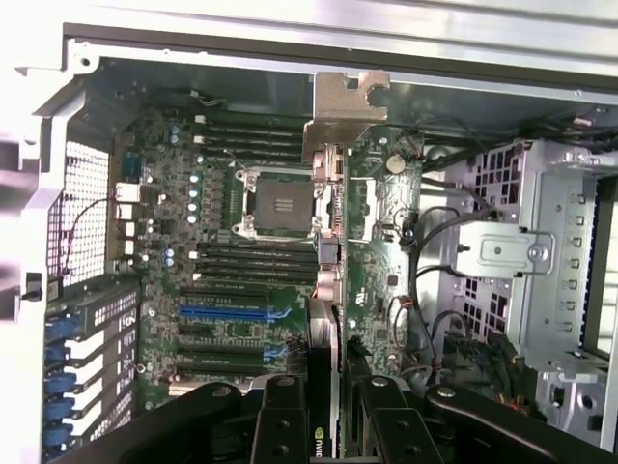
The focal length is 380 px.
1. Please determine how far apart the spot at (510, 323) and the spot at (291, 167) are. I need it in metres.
Roughly 0.253 metres in a straight line.
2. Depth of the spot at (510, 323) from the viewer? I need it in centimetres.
I'd estimate 33.4 centimetres.
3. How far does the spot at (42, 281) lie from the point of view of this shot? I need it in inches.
Close to 9.6 inches.
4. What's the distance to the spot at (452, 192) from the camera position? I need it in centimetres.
Estimated at 41.9 centimetres.
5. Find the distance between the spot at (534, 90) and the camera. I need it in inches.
It's about 10.0 inches away.
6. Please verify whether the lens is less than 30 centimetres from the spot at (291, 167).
No.
